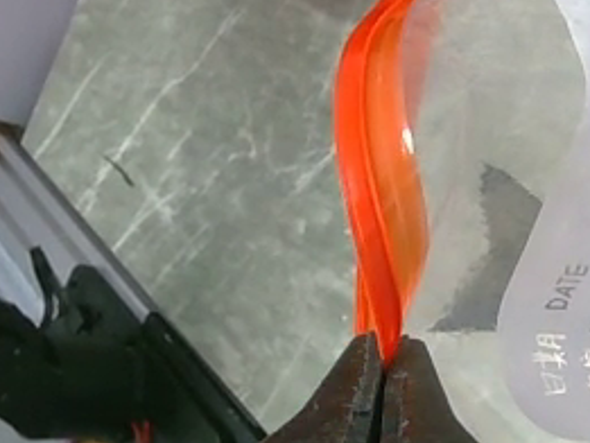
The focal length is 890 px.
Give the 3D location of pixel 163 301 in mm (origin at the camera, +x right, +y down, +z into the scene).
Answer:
(-80, 50, 570)

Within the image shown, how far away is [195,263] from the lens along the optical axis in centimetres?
55.2

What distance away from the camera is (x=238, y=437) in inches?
19.37

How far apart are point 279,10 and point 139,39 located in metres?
0.14

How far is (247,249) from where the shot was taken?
0.52 meters

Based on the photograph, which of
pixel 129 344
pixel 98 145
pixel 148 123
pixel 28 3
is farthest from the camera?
pixel 28 3

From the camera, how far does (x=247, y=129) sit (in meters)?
0.54

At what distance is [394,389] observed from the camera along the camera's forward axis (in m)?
0.12

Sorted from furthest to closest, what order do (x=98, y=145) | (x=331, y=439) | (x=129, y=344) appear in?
(x=98, y=145), (x=129, y=344), (x=331, y=439)

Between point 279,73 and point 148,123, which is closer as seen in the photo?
point 279,73

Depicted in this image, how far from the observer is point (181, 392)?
20.70 inches

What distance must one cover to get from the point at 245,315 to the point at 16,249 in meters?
0.27

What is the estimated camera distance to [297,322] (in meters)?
0.48

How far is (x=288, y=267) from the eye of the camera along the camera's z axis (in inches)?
19.35

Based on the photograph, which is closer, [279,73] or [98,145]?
[279,73]

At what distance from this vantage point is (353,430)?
0.10 meters

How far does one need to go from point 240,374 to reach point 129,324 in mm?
103

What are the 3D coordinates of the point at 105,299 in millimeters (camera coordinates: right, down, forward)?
(-122, 51, 600)

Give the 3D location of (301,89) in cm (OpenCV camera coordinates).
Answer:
(0.5, -7.4, 50.6)

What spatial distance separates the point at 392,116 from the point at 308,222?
0.35 m

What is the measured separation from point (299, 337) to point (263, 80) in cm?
15.7

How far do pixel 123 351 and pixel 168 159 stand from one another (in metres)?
0.13

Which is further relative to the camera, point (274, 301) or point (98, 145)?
point (98, 145)
